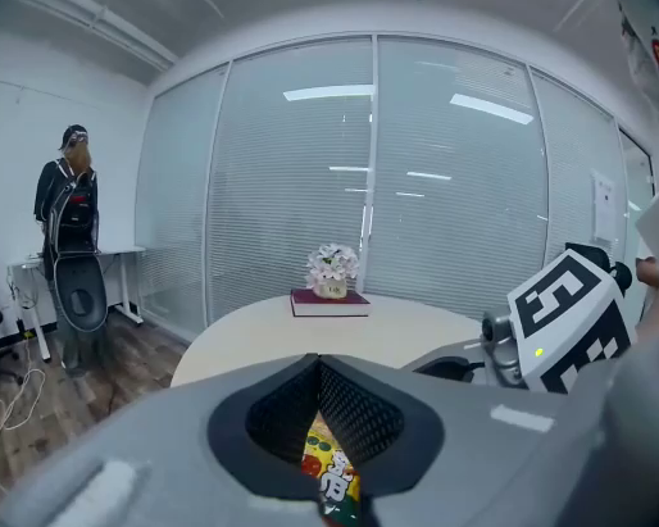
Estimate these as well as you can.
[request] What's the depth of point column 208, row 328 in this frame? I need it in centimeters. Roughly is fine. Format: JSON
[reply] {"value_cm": 44}
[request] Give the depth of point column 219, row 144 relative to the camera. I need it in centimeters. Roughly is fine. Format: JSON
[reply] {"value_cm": 108}
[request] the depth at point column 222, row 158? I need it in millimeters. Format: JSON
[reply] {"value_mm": 1085}
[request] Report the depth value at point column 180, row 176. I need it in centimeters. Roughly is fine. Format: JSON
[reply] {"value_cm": 117}
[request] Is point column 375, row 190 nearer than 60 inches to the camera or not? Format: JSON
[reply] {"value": true}
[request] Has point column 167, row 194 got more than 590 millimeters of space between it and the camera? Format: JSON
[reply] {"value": true}
